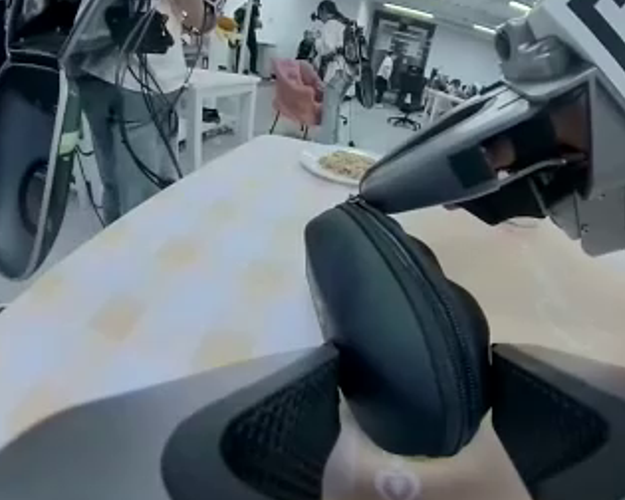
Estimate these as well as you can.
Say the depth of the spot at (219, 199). 314 mm
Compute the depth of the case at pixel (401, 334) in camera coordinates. 85 mm
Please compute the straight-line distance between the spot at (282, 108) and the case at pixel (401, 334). 3386 mm
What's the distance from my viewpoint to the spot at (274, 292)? 214 mm
